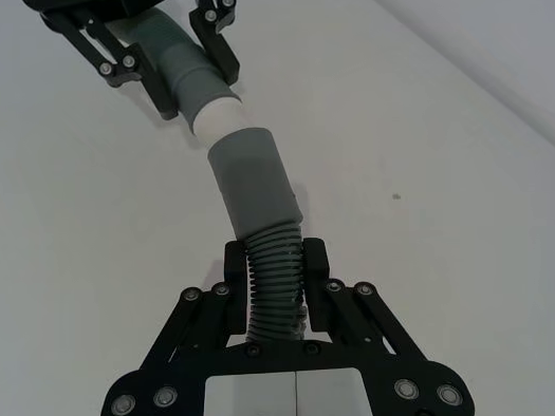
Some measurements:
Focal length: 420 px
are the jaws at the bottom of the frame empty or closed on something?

They're closed on the ribbed grey hose.

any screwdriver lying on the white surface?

No

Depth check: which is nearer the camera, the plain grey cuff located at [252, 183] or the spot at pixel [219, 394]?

The spot at pixel [219, 394].

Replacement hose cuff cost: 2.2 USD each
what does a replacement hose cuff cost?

A replacement hose cuff costs 2.2 USD.

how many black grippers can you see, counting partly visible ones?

Two

